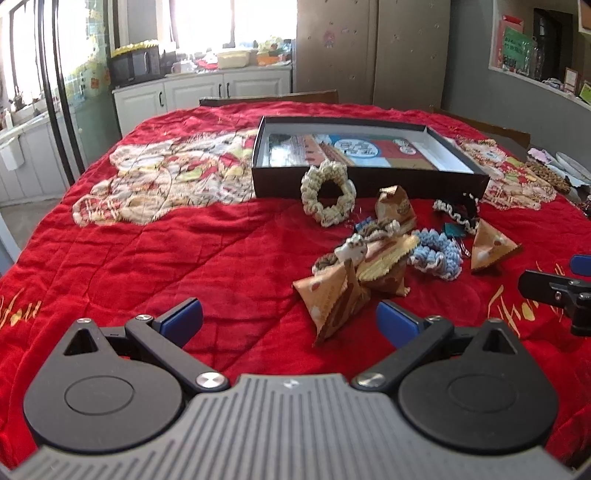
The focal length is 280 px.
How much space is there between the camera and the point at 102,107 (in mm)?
1631

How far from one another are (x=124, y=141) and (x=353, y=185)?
19.98 inches

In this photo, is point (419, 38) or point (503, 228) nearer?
point (503, 228)

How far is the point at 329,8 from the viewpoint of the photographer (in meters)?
1.072

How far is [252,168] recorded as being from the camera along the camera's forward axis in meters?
0.293

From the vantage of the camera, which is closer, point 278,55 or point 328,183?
point 328,183

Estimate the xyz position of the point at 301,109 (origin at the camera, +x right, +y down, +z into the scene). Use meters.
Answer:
(0.022, -0.309, 0.631)

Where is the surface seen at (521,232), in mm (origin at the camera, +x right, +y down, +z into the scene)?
(302, -3, 269)

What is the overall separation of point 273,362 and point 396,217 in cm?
18.0

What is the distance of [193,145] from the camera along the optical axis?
18.08 inches

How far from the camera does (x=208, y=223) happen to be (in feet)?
0.904

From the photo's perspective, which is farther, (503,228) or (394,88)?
(394,88)

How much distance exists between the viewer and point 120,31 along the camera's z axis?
1.487 meters

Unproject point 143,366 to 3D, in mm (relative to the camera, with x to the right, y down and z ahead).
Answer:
(-40, 36, 60)

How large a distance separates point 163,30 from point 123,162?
6.930ft

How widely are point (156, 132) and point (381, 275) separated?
57.1 centimetres

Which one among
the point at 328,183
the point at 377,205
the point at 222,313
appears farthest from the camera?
the point at 328,183

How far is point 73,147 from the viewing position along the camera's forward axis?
1.348 m

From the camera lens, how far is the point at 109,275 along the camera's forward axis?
0.218 meters

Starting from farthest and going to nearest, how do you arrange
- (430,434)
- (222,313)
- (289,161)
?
(289,161) → (222,313) → (430,434)

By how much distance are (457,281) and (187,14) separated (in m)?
2.568

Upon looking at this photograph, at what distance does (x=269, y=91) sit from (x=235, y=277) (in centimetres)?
178.3

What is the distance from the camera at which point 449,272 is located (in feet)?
0.673
